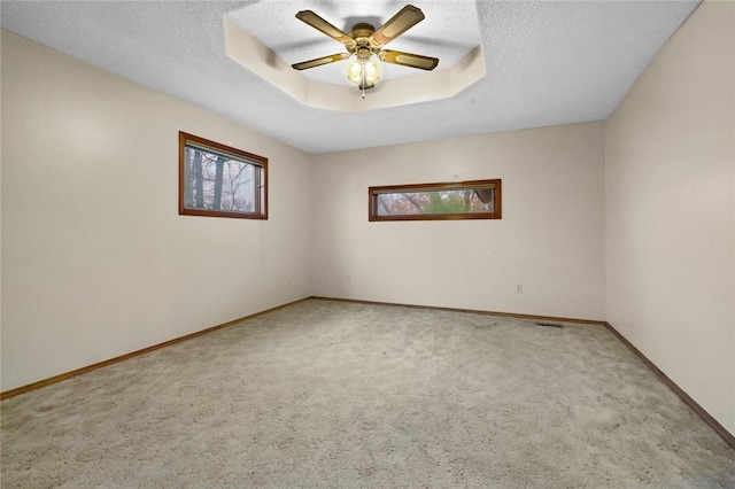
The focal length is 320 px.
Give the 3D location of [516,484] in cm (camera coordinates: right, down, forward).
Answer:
(65, 106, 139)

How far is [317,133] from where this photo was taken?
14.6ft

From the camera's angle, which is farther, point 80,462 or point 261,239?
point 261,239

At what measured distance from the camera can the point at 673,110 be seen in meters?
2.28

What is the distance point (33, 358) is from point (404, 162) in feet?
14.8

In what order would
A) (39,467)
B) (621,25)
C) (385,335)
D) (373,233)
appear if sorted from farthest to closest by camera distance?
(373,233), (385,335), (621,25), (39,467)

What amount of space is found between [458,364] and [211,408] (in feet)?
6.28

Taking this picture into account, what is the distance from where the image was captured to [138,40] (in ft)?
7.67

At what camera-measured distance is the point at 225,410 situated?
2.01m

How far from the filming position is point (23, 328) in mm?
2262

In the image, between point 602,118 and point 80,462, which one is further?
point 602,118

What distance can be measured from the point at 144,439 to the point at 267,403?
26.1 inches

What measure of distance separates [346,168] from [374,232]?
1.20 metres

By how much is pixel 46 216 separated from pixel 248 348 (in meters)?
1.90

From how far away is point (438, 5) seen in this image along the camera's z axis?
227 centimetres

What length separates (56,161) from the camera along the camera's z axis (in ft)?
8.01

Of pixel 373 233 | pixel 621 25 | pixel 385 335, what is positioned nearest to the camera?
pixel 621 25

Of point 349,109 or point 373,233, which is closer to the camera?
point 349,109

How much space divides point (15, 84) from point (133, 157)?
84 centimetres

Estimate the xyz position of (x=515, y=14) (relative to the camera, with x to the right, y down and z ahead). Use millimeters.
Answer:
(943, -1472, 2029)

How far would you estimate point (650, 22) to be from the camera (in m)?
2.09

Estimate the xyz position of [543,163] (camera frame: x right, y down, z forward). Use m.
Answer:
(2.31, -1.06, 4.17)

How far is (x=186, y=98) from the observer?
3.30 meters
